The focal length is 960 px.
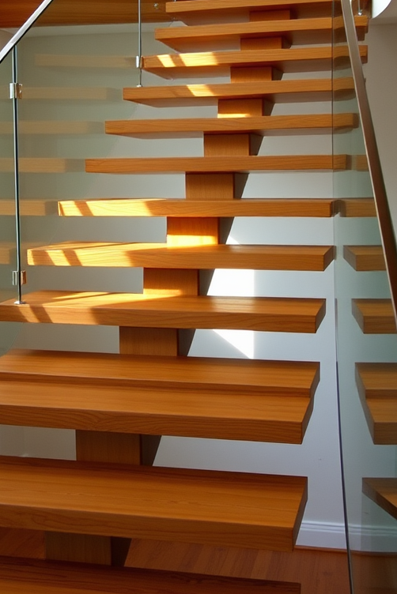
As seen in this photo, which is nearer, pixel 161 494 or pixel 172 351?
pixel 161 494

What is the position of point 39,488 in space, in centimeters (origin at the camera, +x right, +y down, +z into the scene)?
(-42, 51, 253)

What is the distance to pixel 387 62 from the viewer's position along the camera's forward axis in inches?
186

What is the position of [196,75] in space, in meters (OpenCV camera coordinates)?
(-0.01, -0.99, 4.25)

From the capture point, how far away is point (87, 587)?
2412mm

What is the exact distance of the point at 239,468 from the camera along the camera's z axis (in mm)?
5341

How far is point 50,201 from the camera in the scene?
10.9 feet

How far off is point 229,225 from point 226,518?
1463 mm

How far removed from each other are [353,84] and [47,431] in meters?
3.90

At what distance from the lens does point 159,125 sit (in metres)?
3.58

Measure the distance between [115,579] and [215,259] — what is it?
111 centimetres

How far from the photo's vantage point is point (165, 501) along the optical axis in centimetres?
243

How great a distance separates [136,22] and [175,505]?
2.37 meters

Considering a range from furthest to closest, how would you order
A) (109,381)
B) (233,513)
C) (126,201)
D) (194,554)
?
1. (194,554)
2. (126,201)
3. (109,381)
4. (233,513)

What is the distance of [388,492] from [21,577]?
113cm

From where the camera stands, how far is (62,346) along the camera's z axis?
572cm

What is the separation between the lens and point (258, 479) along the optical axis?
262cm

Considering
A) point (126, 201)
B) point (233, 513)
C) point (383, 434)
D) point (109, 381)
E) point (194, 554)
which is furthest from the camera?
point (194, 554)

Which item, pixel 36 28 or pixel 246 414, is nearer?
pixel 246 414

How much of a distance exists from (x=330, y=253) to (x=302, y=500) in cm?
98

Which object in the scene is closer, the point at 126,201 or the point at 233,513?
the point at 233,513

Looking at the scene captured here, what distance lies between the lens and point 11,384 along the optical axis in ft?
9.53

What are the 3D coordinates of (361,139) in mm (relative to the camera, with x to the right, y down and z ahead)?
(347, -338, 2075)
